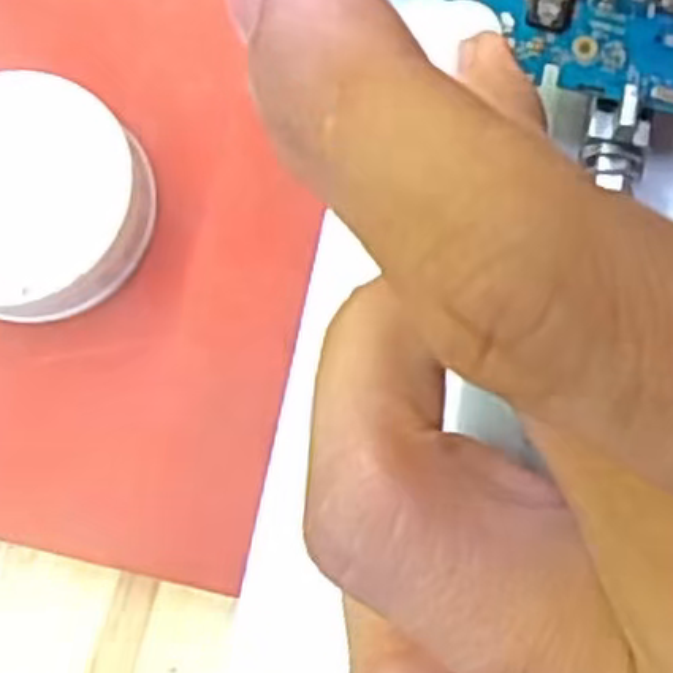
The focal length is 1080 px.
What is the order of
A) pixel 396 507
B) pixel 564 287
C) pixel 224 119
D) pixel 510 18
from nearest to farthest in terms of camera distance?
pixel 564 287 < pixel 396 507 < pixel 510 18 < pixel 224 119

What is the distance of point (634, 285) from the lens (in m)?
0.078

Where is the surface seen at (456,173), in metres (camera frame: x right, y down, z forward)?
(0.009, -0.013, 0.082)

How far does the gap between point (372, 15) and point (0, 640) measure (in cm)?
11.6

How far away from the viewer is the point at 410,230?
0.276ft

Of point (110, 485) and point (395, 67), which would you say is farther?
point (110, 485)

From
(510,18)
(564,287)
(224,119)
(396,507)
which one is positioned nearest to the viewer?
(564,287)

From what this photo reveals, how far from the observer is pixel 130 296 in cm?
16.8

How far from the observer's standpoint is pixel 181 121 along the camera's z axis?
0.566 ft

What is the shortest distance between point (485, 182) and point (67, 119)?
0.097 m

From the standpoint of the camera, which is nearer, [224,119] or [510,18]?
[510,18]

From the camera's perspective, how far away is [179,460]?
0.534 feet

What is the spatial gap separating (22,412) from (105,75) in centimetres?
5.4

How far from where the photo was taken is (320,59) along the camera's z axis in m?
0.090

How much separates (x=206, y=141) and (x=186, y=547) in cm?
6.2

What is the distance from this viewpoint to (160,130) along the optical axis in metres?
0.172

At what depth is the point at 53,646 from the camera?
0.550ft

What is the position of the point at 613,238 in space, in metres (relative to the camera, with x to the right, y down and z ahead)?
(0.021, -0.007, 0.079)

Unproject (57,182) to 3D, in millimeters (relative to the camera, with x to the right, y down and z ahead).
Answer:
(-40, -22, 160)

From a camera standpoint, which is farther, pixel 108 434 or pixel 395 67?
pixel 108 434

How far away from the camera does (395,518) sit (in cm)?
10.8
